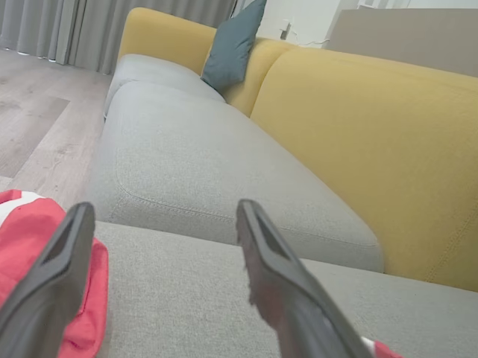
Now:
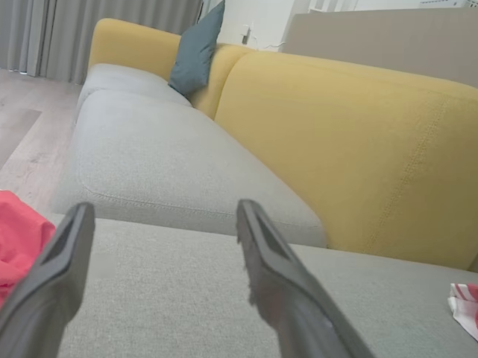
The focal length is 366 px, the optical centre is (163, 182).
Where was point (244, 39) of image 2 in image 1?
[283, 34]
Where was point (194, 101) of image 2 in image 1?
[228, 97]
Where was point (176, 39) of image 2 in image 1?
[211, 31]
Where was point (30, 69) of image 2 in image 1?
[59, 57]
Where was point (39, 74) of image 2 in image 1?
[67, 63]
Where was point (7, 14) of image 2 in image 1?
[38, 0]
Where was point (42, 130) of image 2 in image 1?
[69, 120]
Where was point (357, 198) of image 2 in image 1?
[422, 217]
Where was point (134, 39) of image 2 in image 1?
[167, 31]
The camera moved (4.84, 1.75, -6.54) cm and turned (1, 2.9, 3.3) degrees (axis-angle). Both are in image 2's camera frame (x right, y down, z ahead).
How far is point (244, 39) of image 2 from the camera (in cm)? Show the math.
In image 1: (283, 34)
Lens distortion: small
With the camera's turn undone = (283, 34) rotated by (-1, -2.9, -3.3) degrees = (254, 37)
Disparity in x = 254 - 244 = 10 px
Pixels from centre = 254 - 163 = 91 px
Depth = (focal length * move right - pixels from centre * move ahead) / disparity = (366 * 4.84 - 91 * (-6.54)) / 10 = (1771.44 - (-595.14)) / 10 = 2366.58 / 10 = 236.7 cm
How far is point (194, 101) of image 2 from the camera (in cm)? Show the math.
In image 1: (228, 97)
Lens distortion: small
With the camera's turn undone = (228, 97) rotated by (-1, -2.9, -3.3) degrees = (204, 101)
Disparity in x = 204 - 194 = 10 px
Pixels from centre = 204 - 163 = 41 px
Depth = (focal length * move right - pixels from centre * move ahead) / disparity = (366 * 4.84 - 41 * (-6.54)) / 10 = (1771.44 - (-268.14)) / 10 = 2039.58 / 10 = 204.0 cm
